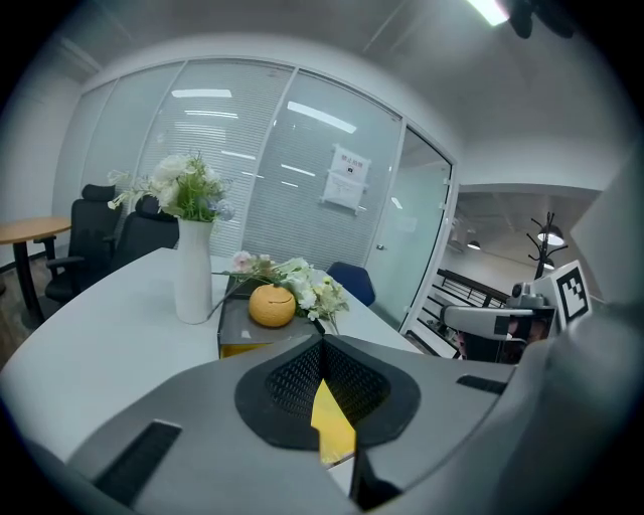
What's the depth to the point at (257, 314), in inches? About 10.5 in from the camera.
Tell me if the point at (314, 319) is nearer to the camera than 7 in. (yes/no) no
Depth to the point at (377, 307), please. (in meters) 2.096 m, roughly.
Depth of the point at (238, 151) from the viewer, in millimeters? Depth: 889 mm.
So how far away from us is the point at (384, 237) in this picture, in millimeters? 2054 mm, roughly.
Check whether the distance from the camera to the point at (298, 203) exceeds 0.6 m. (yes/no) yes
